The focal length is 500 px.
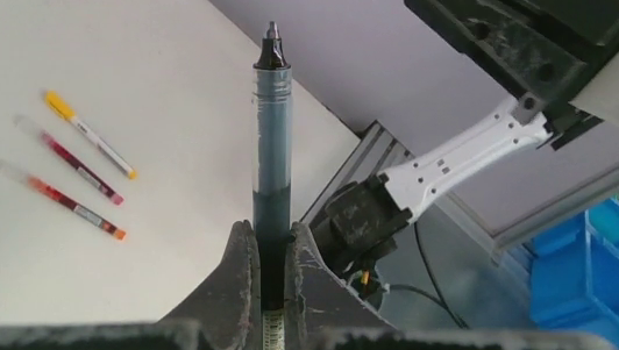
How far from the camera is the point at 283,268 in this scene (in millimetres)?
105

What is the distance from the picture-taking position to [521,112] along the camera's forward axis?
539 millimetres

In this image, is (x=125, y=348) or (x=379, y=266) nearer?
(x=125, y=348)

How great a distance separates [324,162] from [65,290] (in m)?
0.41

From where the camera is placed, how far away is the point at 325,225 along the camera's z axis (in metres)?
0.58

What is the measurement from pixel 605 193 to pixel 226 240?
0.57 meters

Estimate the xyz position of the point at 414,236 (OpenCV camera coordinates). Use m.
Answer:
(0.163, 0.096, 0.788)

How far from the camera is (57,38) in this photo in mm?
618

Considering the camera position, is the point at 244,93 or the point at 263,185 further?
the point at 244,93

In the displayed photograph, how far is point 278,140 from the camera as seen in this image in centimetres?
11.9

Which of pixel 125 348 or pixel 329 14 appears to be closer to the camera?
pixel 125 348

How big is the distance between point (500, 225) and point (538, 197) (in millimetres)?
84

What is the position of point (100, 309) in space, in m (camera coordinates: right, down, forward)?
(-0.204, 0.131, 0.475)

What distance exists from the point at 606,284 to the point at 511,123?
491 millimetres

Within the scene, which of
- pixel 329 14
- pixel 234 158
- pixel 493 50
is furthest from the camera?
pixel 329 14

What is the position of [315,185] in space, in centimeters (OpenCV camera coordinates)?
(0.8, 1.5, 72.8)

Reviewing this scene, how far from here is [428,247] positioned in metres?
0.79

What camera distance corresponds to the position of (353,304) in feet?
0.28

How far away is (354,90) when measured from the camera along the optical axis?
86.5 cm

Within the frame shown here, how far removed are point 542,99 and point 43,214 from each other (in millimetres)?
467

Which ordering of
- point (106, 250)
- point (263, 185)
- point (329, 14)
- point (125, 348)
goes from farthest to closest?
point (329, 14)
point (106, 250)
point (263, 185)
point (125, 348)

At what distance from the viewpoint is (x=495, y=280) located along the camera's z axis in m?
0.83

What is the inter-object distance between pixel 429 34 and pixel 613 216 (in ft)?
1.69
